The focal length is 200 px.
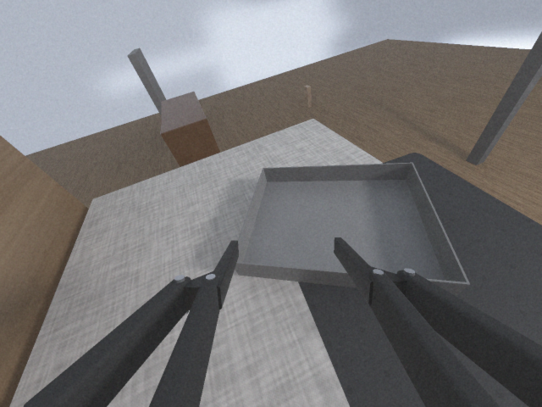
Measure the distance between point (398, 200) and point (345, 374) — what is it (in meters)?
0.268

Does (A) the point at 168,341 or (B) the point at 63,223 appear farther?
(B) the point at 63,223

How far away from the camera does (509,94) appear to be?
126.3cm

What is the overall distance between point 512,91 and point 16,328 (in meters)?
2.257

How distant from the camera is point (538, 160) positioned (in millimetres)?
1504

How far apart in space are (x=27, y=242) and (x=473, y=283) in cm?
70.1

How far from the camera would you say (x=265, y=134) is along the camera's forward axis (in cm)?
256.2

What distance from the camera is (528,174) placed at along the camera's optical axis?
1.437 metres

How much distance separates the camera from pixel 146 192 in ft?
1.676

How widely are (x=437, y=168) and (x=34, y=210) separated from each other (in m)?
0.796

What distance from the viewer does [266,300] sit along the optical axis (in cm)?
27.7

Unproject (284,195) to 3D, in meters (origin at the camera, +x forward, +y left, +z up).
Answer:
(0.408, -0.028, 0.016)

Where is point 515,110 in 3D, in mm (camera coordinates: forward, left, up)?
(1293, -1549, 588)

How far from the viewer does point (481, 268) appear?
25.6 centimetres

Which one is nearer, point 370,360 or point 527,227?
point 370,360

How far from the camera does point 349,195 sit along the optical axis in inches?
14.84

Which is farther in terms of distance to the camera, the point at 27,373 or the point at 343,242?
the point at 27,373

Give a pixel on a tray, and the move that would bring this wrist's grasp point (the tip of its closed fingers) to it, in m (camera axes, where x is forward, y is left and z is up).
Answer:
(351, 212), offset (0.198, -0.127, 0.017)
